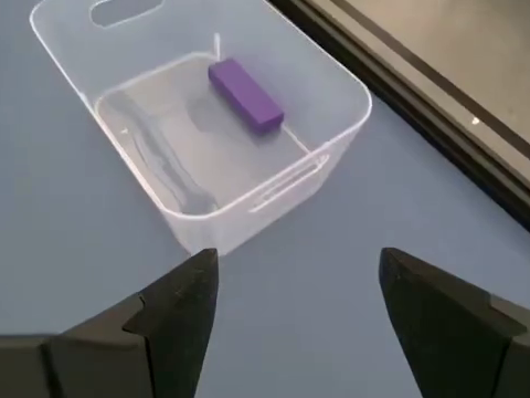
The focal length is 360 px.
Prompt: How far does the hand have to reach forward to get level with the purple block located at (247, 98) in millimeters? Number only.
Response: 195

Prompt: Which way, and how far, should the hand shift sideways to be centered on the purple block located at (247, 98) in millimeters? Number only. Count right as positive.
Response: -23

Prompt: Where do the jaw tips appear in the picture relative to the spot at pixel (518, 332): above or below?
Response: above

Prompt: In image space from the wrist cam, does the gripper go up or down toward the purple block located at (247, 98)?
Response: up

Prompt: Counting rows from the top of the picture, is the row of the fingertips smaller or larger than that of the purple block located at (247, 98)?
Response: larger

